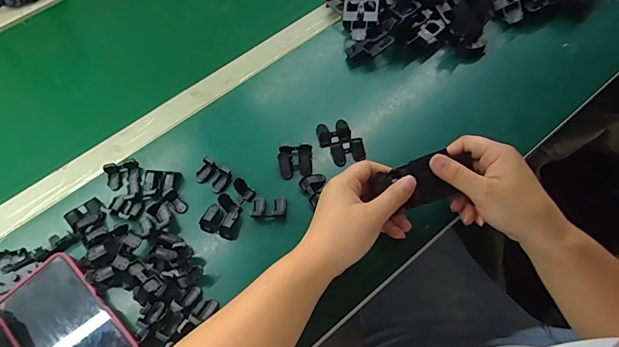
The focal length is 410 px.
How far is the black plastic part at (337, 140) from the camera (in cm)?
46.8
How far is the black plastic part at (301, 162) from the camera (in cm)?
45.7
